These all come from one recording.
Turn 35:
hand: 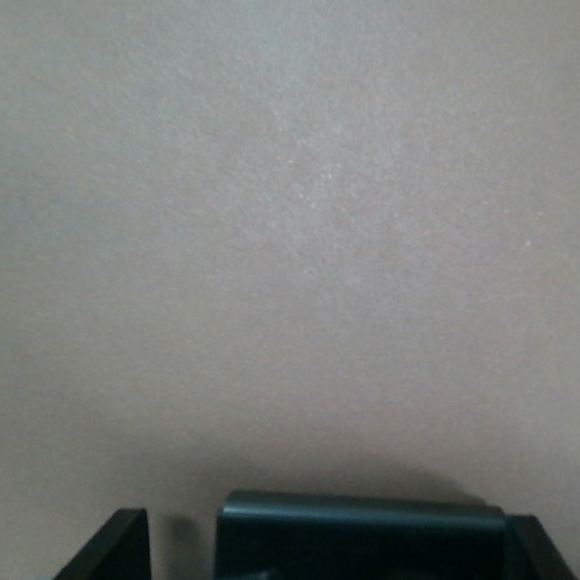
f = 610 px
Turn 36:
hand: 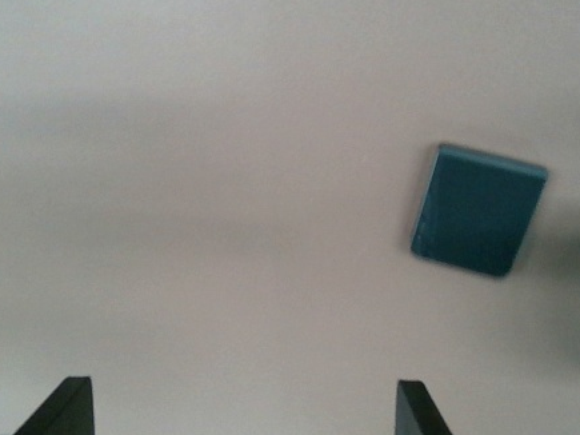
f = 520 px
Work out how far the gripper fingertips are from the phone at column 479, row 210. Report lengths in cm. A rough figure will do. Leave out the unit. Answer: 25
